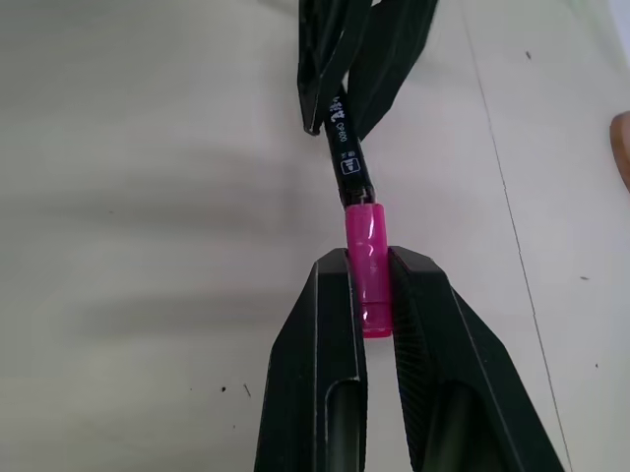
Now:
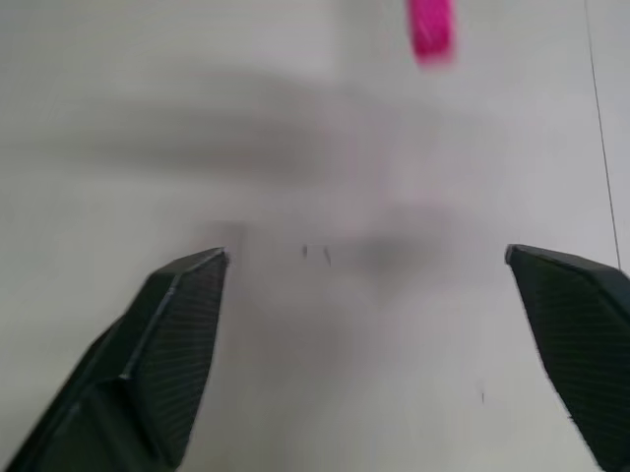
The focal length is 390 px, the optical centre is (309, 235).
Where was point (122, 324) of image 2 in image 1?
on the gripper
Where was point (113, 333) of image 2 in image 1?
on the gripper
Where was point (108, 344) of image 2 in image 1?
on the gripper
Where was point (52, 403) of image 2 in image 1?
on the gripper
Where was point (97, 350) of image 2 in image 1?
on the gripper
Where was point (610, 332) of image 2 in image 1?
on the gripper
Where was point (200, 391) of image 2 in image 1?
on the gripper
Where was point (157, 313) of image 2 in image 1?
on the gripper
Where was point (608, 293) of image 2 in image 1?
on the gripper
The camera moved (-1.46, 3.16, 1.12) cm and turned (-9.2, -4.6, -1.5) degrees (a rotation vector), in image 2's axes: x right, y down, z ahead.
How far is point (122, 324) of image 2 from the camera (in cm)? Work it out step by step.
Match in image 1: it moves with the camera, so can't triangulate
Depth ≈ 6.3 cm
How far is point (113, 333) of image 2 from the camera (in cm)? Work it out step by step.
Match in image 1: it moves with the camera, so can't triangulate
Depth ≈ 6.2 cm
